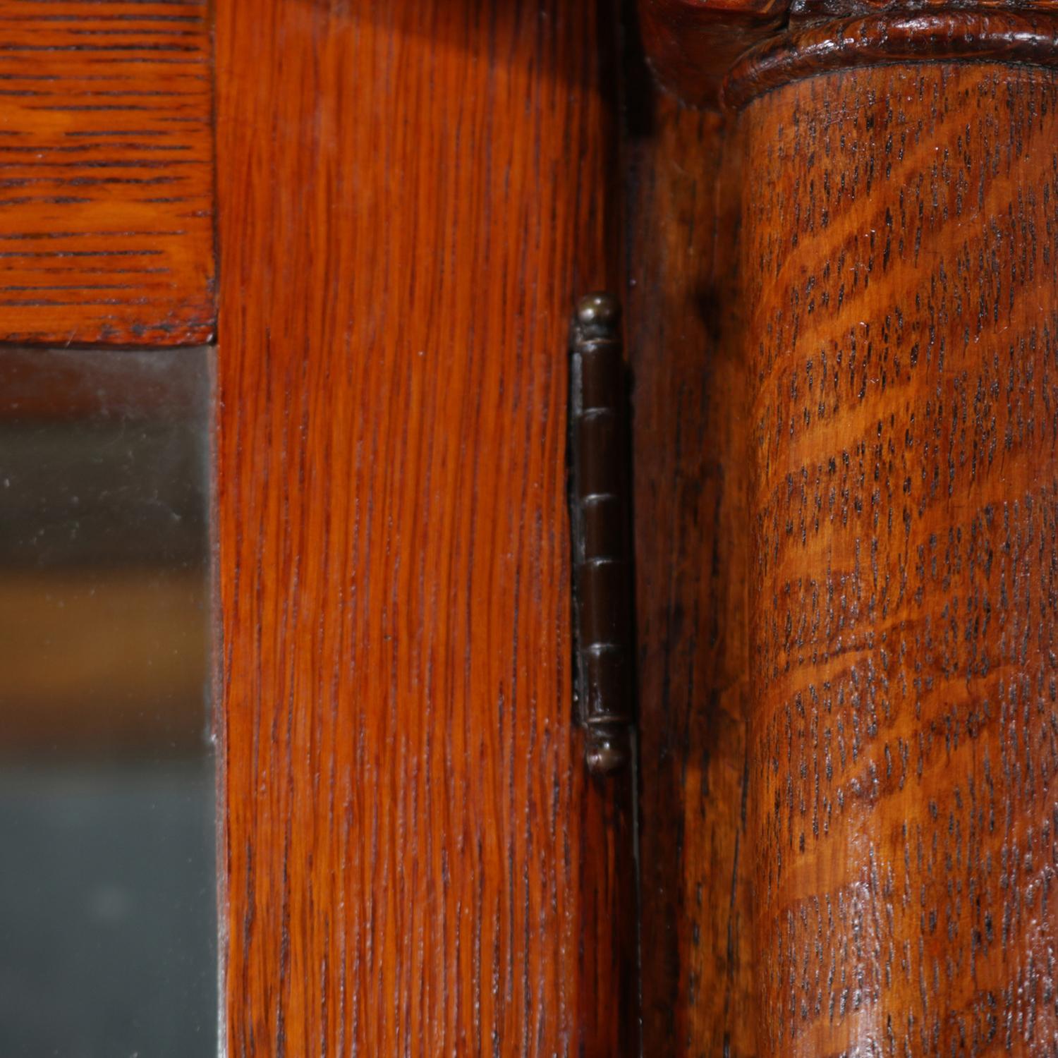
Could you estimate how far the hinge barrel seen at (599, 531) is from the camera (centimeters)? 28.7 cm.
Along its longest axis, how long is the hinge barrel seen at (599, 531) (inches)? 3.0 in.
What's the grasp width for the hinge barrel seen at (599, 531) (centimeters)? 0.9 cm.
